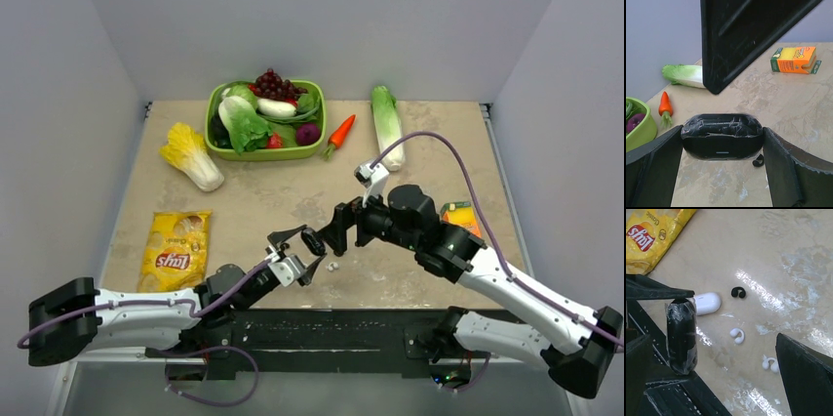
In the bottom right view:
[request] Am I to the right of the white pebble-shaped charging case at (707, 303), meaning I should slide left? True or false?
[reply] true
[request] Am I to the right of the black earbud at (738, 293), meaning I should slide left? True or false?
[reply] false
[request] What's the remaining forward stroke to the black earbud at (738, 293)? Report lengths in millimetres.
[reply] ~202 mm
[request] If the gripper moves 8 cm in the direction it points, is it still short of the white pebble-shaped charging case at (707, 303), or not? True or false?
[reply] true
